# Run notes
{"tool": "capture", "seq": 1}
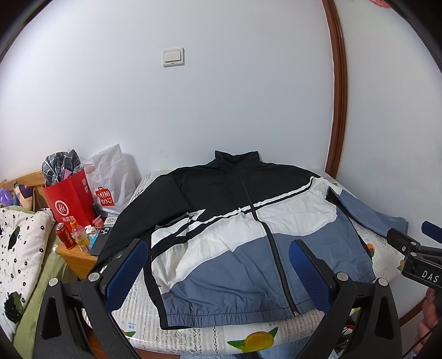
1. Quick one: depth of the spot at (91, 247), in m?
Close to 0.462 m.
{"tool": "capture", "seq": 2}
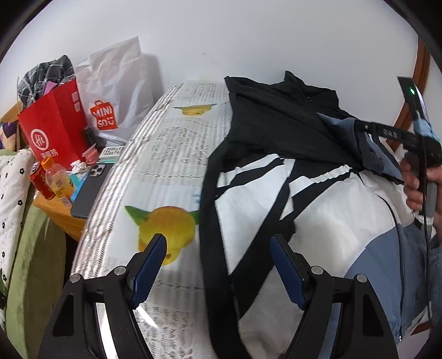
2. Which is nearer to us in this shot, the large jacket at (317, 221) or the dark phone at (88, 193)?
The closer one is the large jacket.
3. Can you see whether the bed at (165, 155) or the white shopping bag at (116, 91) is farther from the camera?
The white shopping bag is farther.
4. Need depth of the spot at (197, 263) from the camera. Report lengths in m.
It's 0.133 m away.
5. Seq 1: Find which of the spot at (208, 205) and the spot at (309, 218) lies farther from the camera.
The spot at (208, 205) sits farther back.
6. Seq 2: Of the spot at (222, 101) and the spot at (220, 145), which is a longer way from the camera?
It's the spot at (222, 101).
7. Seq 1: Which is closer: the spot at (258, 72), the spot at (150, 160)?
The spot at (258, 72) is the nearer one.
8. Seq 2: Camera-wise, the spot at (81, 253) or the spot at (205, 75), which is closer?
Looks like the spot at (81, 253).
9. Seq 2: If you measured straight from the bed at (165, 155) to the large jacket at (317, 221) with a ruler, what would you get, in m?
My estimate is 0.205 m.
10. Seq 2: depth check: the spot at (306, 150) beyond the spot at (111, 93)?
No
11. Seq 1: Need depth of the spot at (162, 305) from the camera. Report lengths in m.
I'd estimate 0.219 m.
